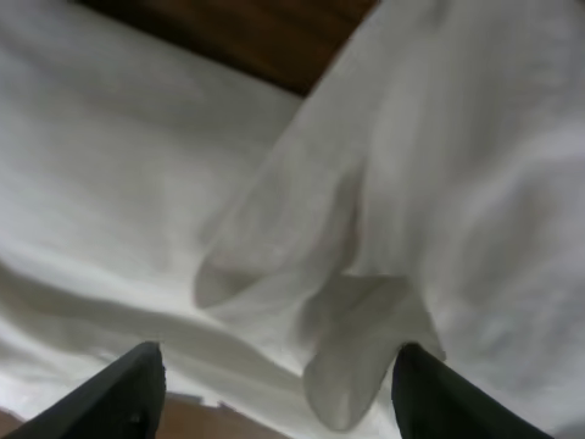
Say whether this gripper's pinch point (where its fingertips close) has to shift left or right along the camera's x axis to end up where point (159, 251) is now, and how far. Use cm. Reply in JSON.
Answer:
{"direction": "left", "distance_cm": 3.5}

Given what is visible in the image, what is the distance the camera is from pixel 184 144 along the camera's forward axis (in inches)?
4.18

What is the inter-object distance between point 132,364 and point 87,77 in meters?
0.075

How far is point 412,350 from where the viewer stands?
0.292 ft

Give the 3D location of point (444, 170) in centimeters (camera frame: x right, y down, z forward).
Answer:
(4.1, -1.3, 10.8)

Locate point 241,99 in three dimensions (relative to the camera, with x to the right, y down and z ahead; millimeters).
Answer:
(-14, -34, 110)

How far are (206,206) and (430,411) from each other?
0.073 metres

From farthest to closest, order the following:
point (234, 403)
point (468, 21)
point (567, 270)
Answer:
1. point (234, 403)
2. point (567, 270)
3. point (468, 21)

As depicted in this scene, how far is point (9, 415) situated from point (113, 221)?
0.124 meters

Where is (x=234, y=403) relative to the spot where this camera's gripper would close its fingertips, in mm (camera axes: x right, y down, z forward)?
(-17, 31, 45)

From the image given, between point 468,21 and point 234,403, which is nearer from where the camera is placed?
point 468,21

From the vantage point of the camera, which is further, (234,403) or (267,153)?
(234,403)

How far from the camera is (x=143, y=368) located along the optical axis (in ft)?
0.266

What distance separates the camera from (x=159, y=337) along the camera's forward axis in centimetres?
12.9

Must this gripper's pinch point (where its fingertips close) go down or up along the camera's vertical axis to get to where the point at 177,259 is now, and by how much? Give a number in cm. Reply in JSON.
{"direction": "up", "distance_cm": 2.3}

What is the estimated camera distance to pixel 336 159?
0.105 m

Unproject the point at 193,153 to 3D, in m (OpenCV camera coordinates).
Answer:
(-0.027, -0.018, 0.107)

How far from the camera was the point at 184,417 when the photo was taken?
0.158 metres

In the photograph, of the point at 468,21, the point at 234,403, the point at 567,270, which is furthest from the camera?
the point at 234,403

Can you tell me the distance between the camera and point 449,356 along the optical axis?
12.6cm

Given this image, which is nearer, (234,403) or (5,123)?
(5,123)

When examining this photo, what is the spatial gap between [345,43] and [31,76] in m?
0.085

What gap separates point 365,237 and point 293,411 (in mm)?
73

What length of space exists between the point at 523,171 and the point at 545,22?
3.6 centimetres

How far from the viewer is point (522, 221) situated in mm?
112

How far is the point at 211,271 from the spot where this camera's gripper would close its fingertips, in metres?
0.033

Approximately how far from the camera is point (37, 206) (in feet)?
0.352
